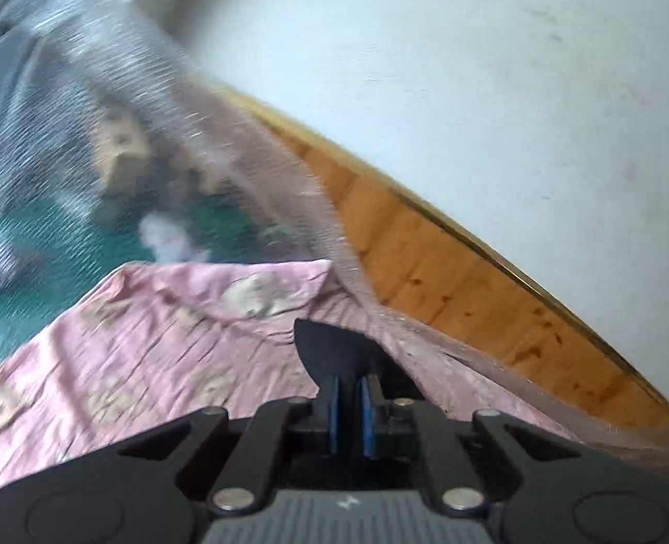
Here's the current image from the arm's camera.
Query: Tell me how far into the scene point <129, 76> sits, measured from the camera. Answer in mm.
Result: 493
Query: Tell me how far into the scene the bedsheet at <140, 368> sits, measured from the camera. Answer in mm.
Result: 396
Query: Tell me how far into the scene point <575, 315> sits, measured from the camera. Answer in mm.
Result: 712
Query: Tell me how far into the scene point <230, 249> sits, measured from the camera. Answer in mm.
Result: 623
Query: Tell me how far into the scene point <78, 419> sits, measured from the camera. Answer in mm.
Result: 303
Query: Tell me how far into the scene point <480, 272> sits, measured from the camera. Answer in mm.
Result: 702
